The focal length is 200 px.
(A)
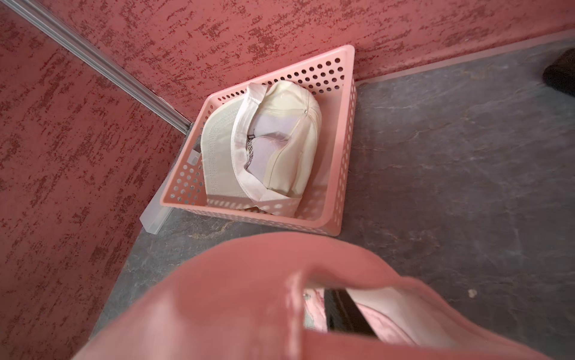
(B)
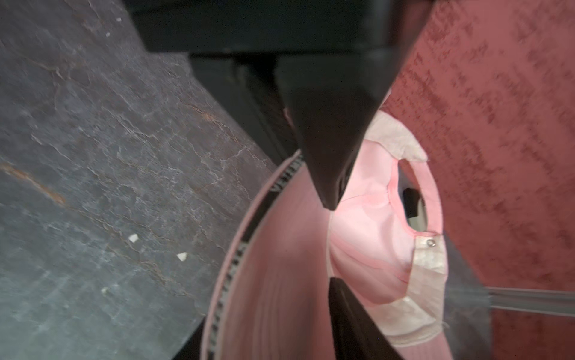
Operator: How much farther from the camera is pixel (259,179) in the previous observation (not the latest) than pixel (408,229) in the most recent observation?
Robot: 2.7 inches
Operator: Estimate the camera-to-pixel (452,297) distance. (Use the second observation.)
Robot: approx. 17.5 inches
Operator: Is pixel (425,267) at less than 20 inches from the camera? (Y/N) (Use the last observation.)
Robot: Y
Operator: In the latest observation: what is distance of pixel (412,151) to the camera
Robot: approx. 7.9 inches
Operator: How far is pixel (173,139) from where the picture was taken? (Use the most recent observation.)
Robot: approx. 9.7 inches
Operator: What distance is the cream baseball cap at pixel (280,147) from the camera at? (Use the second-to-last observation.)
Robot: approx. 10.9 inches
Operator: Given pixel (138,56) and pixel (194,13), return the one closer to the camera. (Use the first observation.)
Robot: pixel (194,13)
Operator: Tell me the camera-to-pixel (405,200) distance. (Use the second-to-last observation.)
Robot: approx. 9.8 inches
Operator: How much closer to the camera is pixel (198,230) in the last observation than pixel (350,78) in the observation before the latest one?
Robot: 1.4 inches
